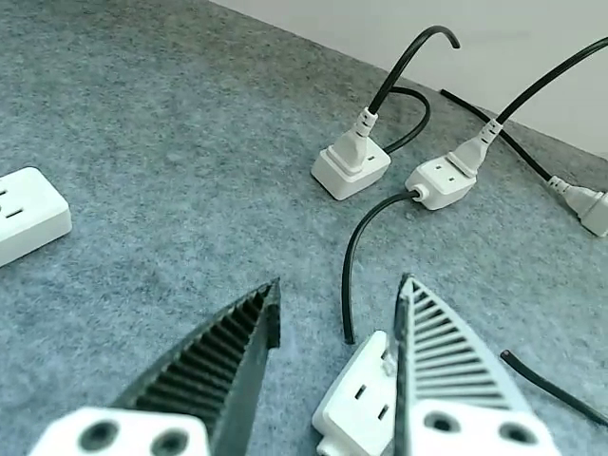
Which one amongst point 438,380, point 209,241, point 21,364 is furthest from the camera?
point 209,241

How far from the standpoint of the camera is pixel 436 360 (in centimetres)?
10.1

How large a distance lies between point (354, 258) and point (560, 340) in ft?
0.43

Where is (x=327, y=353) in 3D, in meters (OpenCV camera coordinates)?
(0.011, 0.060, 0.204)

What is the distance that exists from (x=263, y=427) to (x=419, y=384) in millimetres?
102

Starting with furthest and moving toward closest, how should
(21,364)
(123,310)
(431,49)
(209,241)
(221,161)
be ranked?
(431,49), (221,161), (209,241), (123,310), (21,364)

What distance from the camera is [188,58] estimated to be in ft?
1.05

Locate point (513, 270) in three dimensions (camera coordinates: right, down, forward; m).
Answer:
(0.138, 0.028, 0.285)

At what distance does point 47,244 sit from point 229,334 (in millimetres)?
135

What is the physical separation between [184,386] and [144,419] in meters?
0.01

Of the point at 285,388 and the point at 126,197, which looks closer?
the point at 285,388

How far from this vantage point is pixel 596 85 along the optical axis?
15.12 inches

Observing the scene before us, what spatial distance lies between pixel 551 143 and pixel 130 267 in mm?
399

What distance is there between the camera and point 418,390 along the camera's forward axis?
3.66 inches

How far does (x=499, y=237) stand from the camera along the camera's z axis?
0.989ft

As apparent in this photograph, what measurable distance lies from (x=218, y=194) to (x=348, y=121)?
0.446 feet

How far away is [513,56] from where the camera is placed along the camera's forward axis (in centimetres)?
37.9

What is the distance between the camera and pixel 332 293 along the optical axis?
0.744 feet

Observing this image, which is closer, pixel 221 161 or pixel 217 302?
pixel 217 302

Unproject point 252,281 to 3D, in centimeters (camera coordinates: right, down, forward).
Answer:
(-2.6, 2.7, 21.6)

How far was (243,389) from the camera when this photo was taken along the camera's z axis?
0.323ft

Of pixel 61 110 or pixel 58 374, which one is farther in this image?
pixel 61 110

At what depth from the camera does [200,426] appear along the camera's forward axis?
77mm
